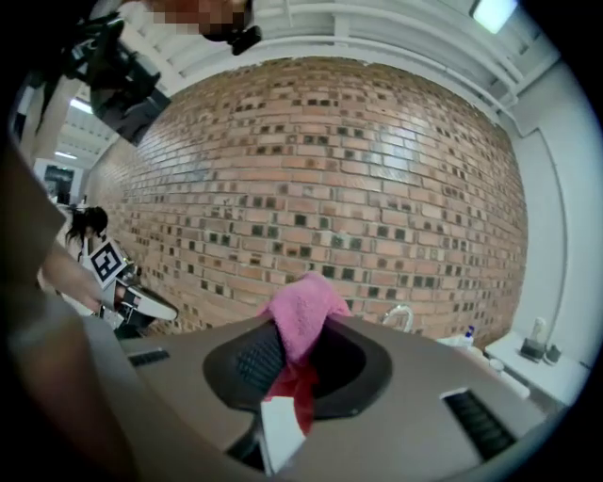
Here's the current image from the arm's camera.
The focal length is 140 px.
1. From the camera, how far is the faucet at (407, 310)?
41.5 centimetres
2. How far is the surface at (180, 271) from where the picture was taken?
63.3 centimetres
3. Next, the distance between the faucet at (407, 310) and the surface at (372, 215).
38.4 centimetres
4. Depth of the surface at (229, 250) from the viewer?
59.1 centimetres
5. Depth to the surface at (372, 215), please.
51.8 centimetres
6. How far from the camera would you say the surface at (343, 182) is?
53.3 centimetres
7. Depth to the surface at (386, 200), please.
51.1 centimetres
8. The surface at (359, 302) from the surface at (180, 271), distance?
90.8 centimetres
